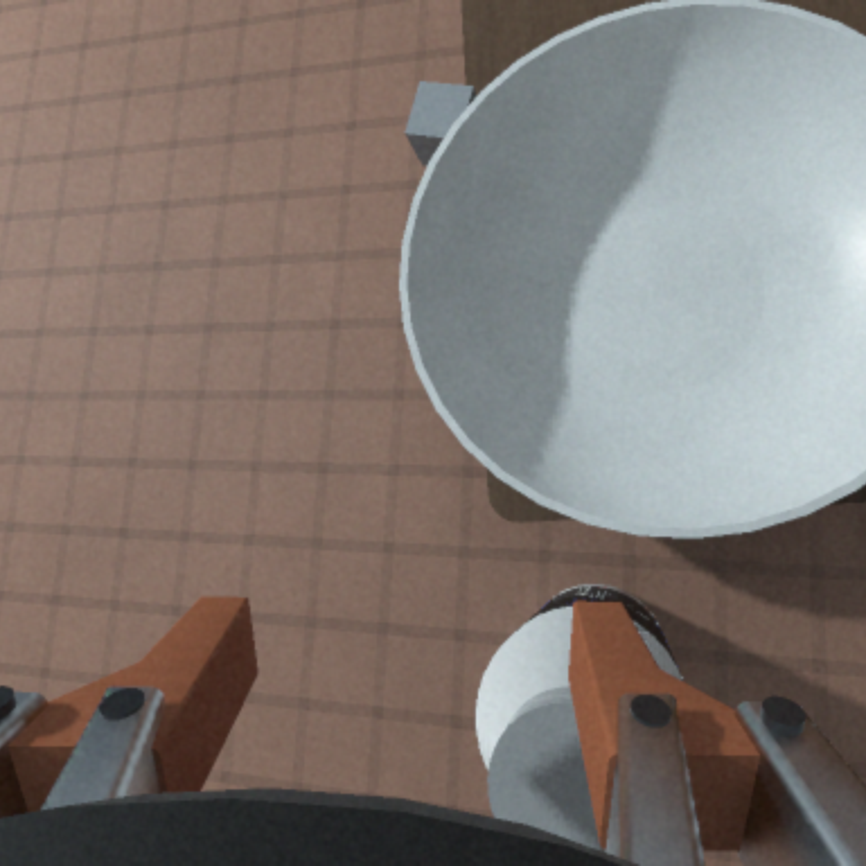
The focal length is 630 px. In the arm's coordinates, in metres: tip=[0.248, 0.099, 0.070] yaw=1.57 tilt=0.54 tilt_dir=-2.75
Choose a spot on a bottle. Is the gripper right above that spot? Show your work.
Bottle: at (546, 729)
Spot straight below the gripper: (540, 574)
Error right in the picture ≈ 0.018 m
Error up in the picture ≈ -0.019 m
Picture right, in the arm's axes = (cos(yaw), sin(yaw)) = (cos(1.57), sin(1.57)) = (0.001, 1.000)
Picture up, in the arm's axes = (-sin(yaw), cos(yaw)) = (-1.000, 0.001)
Move = error right × picture right + error up × picture up = 0.018 × (0.001, 1.000) + (-0.019) × (-1.000, 0.001) = (0.019, 0.018) m
Goal = tip + move = (0.248, 0.099) + (0.019, 0.018) = (0.267, 0.117) m
Length of the move = √(0.019² + 0.018²) = 0.026 m
Lined up (within 0.02 m)? 0.026 ≥ 0.02, so no
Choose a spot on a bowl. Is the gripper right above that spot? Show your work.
Bowl: at (697, 267)
Spot straight below the gripper: (540, 574)
Error right in the picture ≈ 0.064 m
Error up in the picture ≈ 0.124 m
Picture right, in the arm's axes = (cos(yaw), sin(yaw)) = (cos(1.57), sin(1.57)) = (0.001, 1.000)
Picture up, in the arm's axes = (-sin(yaw), cos(yaw)) = (-1.000, 0.001)
Move = error right × picture right + error up × picture up = 0.064 × (0.001, 1.000) + 0.124 × (-1.000, 0.001) = (-0.124, 0.064) m
Goal = tip + move = (0.248, 0.099) + (-0.124, 0.064) = (0.124, 0.163) m
Length of the move = √((-0.124)² + 0.064²) = 0.140 m
Lined up (within 0.02 m)? 0.140 ≥ 0.02, so no
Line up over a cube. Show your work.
Cube: at (436, 116)
Spot straight below the gripper: (540, 574)
Error right in the picture ≈ -0.042 m
Error up in the picture ≈ 0.192 m
Picture right, in the arm's axes = (cos(yaw), sin(yaw)) = (cos(1.57), sin(1.57)) = (0.001, 1.000)
Picture up, in the arm's axes = (-sin(yaw), cos(yaw)) = (-1.000, 0.001)
Move = error right × picture right + error up × picture up = -0.042 × (0.001, 1.000) + 0.192 × (-1.000, 0.001) = (-0.192, -0.042) m
Goal = tip + move = (0.248, 0.099) + (-0.192, -0.042) = (0.056, 0.057) m
Length of the move = √((-0.192)² + (-0.042)²) = 0.197 m
Lined up before moving (within 0.02 m)? 0.197 ≥ 0.02, so no
